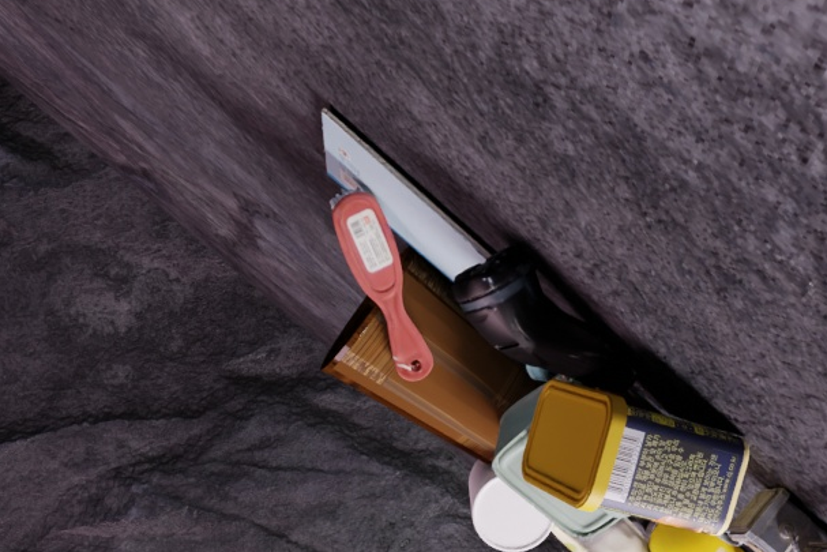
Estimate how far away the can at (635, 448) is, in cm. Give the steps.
Edge pixels: (527, 435), (740, 491)
Physical size parallel to the image plane ≈ 14.9 cm
Size in the image = √((740 − 527)² + (491 − 435)²) = 220 px
Focal length ≈ 1250 px
Distance from the camera = focal length × physical size ÷ size in the image = 1250 × 14.9 ÷ 220 = 84.7 cm
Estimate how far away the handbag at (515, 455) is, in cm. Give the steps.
Edge pixels: (518, 400), (589, 534)
Physical size parallel to the image plane ≈ 12.7 cm
Size in the image = √((589 − 518)² + (534 − 400)²) = 152 px
Distance from the camera = focal length × physical size ÷ size in the image = 1250 × 12.7 ÷ 152 = 104.4 cm
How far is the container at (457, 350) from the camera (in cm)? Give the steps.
Edge pixels: (358, 305), (516, 401)
Physical size parallel to the image plane ≈ 16.3 cm
Size in the image = √((516 − 358)² + (401 − 305)²) = 185 px
Distance from the camera = focal length × physical size ÷ size in the image = 1250 × 16.3 ÷ 185 = 110.1 cm
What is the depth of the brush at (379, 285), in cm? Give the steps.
Edge pixels: (345, 193), (426, 377)
Physical size parallel to the image plane ≈ 16.0 cm
Size in the image = √((426 − 345)² + (377 − 193)²) = 201 px
Distance from the camera = focal length × physical size ÷ size in the image = 1250 × 16.0 ÷ 201 = 99.5 cm
